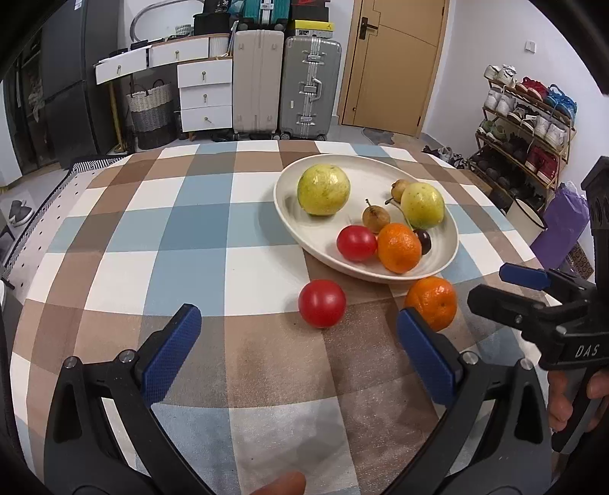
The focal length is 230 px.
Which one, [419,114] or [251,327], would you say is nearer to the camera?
[251,327]

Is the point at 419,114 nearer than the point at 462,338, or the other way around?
the point at 462,338

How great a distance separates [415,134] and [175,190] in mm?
2491

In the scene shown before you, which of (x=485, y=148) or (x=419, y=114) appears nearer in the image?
(x=485, y=148)

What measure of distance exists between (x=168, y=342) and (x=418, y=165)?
0.442 m

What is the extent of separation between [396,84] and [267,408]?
234.0 cm

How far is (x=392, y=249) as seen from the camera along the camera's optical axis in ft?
0.553

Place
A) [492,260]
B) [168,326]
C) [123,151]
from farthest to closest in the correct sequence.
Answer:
[123,151], [492,260], [168,326]

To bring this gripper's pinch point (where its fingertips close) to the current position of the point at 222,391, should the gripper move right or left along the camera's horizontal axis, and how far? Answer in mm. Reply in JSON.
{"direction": "left", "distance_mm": 45}

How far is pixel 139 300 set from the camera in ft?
0.480

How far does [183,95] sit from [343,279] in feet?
4.986

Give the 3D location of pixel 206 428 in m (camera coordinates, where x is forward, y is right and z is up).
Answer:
(0.093, -0.053, -0.110)

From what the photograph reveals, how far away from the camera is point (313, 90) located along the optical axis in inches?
48.19

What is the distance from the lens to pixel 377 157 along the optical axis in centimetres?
36.6

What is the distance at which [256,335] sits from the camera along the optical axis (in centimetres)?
14.3

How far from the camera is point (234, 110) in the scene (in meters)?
1.284

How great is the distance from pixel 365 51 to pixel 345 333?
6.983 ft

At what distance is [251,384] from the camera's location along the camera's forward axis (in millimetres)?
119

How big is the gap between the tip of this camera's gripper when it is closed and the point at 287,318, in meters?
0.032

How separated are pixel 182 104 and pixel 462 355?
64.14 inches

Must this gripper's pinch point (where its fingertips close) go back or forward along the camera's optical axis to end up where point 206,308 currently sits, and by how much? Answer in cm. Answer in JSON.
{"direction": "forward", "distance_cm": 2.1}

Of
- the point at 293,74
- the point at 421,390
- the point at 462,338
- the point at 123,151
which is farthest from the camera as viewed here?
the point at 123,151

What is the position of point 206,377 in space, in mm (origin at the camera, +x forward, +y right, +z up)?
(117, -56, -85)

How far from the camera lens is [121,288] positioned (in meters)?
0.149

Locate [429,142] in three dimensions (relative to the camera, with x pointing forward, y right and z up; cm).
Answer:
(195.7, 132.7, 96.6)

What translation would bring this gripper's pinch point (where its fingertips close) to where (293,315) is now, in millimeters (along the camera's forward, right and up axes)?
(27, -3, -19)

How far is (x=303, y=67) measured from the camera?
1124 mm
